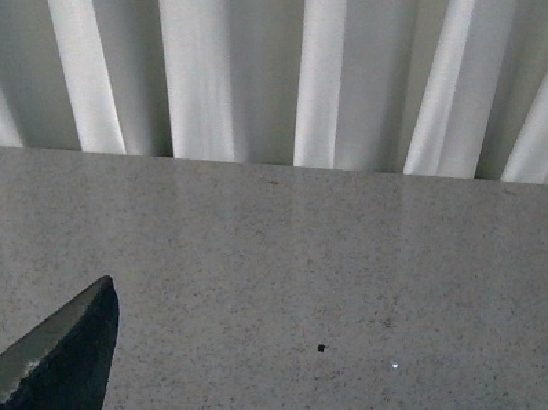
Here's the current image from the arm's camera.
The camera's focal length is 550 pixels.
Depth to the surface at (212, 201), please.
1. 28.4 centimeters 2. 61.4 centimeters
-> 2
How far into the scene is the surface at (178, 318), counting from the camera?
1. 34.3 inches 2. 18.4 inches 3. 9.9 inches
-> 2
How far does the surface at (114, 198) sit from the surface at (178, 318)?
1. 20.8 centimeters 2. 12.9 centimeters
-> 1
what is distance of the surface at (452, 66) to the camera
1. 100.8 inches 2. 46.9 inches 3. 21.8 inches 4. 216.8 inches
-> 3
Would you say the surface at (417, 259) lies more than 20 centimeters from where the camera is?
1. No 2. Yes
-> 2
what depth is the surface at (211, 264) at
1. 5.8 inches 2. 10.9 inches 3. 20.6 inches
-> 3
